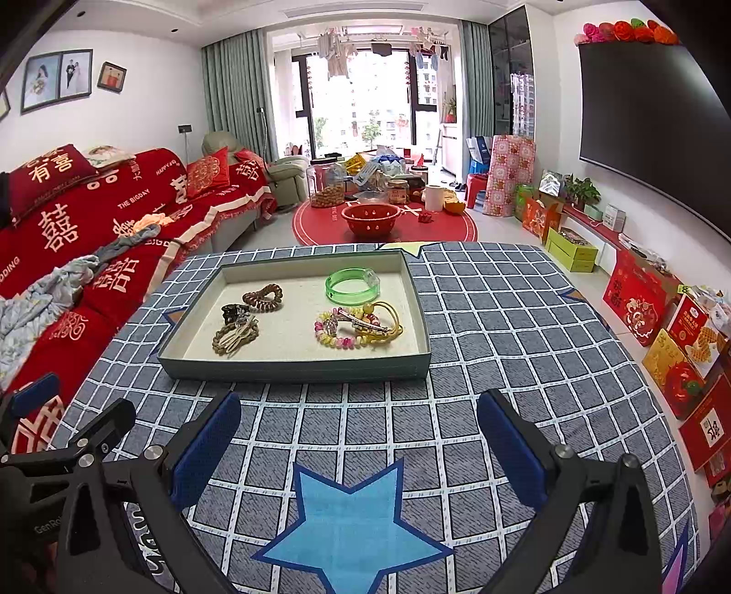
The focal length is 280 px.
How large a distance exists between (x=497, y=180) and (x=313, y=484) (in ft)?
8.540

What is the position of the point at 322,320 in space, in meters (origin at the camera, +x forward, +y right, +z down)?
(0.317, -0.040, 0.010)

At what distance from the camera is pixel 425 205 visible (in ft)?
3.413

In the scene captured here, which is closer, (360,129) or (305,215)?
(305,215)

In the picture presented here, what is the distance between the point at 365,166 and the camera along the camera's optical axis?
4.000 ft

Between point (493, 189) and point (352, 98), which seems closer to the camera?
point (493, 189)

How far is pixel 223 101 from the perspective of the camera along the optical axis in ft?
7.680

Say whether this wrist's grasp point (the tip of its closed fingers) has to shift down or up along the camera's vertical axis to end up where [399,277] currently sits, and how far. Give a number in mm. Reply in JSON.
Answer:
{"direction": "up", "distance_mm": 88}

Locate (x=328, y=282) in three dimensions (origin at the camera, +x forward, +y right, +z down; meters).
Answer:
(0.381, -0.040, -0.041)

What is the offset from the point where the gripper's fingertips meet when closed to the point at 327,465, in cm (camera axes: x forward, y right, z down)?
(6.5, -2.4, 8.2)

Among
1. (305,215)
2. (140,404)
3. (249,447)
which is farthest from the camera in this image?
(305,215)

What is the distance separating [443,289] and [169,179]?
2.202 m

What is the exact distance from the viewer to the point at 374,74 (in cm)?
322.5

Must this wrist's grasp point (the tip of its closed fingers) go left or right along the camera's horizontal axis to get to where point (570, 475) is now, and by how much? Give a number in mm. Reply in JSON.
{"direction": "right", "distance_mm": 52}

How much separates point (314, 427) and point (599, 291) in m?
1.858

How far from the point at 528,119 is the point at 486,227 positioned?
1.266 meters

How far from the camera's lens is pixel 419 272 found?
1.364 ft

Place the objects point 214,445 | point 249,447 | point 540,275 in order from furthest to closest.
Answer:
point 540,275
point 249,447
point 214,445

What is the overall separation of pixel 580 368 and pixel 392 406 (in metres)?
0.221

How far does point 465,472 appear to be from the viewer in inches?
7.03

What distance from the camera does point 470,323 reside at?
0.315m

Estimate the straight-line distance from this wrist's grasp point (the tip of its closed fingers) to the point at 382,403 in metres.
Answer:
0.121

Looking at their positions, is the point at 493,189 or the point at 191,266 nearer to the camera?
the point at 191,266

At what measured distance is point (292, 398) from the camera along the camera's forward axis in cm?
24.9

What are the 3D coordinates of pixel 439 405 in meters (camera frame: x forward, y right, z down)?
(0.233, 0.073, 0.082)

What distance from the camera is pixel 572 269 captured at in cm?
142.0

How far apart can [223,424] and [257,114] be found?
3555 millimetres
